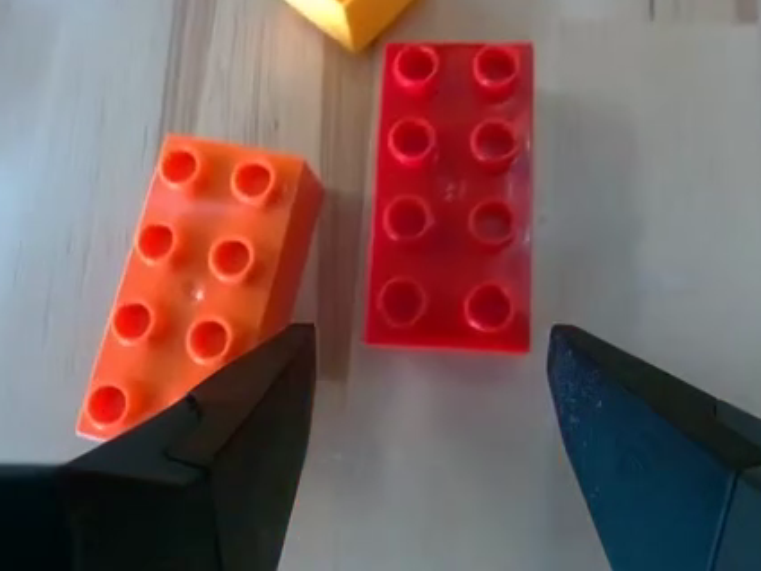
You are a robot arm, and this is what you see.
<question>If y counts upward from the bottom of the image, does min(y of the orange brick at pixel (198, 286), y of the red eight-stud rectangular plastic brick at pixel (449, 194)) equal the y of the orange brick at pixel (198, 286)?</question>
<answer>Yes.</answer>
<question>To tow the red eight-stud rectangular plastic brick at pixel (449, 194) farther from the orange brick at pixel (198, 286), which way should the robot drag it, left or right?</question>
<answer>Right.</answer>
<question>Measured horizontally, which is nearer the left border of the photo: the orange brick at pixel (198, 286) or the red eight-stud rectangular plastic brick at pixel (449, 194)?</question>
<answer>The orange brick.</answer>
